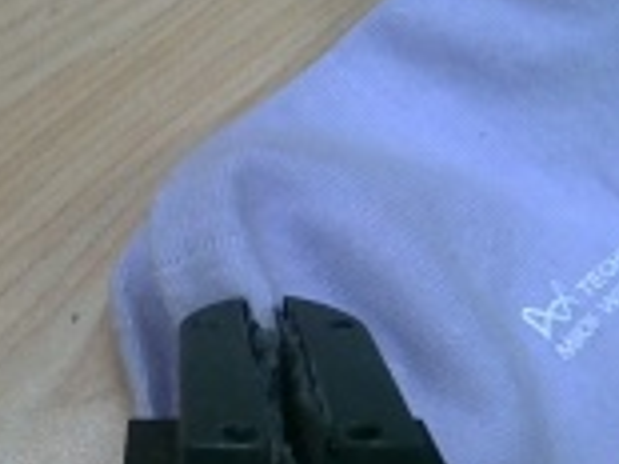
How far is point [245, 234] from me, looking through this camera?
11.3 cm.
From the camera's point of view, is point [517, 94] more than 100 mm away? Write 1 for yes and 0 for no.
1
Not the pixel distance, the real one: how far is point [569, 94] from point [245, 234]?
Looks like 8.0 cm.
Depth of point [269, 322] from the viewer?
That's 10.3 cm.
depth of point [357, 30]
17.0 cm from the camera.
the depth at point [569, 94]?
Somewhere near 16.7 cm.
